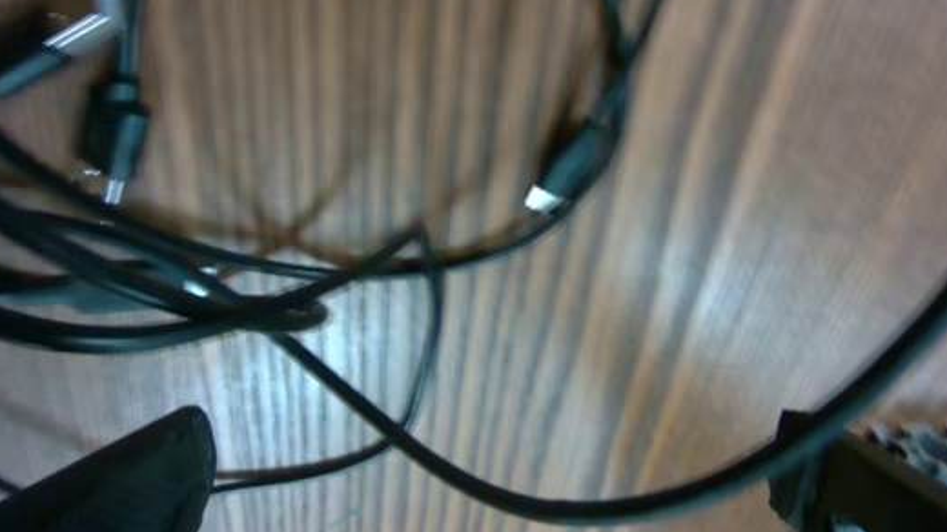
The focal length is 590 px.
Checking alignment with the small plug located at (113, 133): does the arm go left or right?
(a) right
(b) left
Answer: (b)
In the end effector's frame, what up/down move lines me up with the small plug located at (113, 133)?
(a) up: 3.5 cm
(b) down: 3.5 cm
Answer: (a)
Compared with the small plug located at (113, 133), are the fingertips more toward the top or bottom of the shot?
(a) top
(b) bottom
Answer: (b)
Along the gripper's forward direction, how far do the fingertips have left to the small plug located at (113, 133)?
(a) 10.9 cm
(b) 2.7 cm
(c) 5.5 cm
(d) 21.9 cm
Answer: (c)
